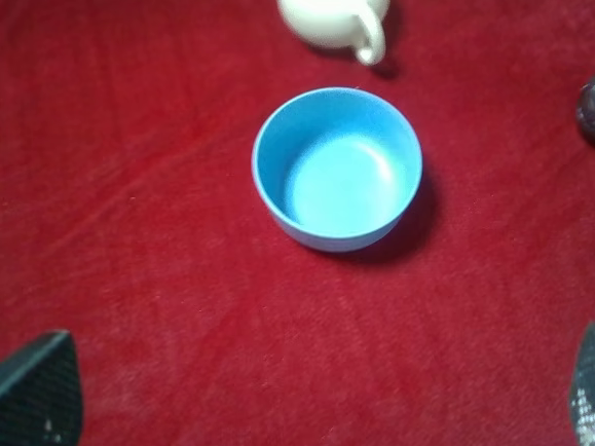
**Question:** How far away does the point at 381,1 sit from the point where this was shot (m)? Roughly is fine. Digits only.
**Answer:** 0.48

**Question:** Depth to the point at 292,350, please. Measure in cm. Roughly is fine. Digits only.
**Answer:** 44

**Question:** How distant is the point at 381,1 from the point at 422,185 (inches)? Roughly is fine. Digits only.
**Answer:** 6

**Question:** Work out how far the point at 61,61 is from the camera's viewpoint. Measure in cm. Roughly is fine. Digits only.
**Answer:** 52

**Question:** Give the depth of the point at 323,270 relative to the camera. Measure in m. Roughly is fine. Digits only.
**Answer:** 0.45

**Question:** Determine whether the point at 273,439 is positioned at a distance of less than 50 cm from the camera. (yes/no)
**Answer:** Yes

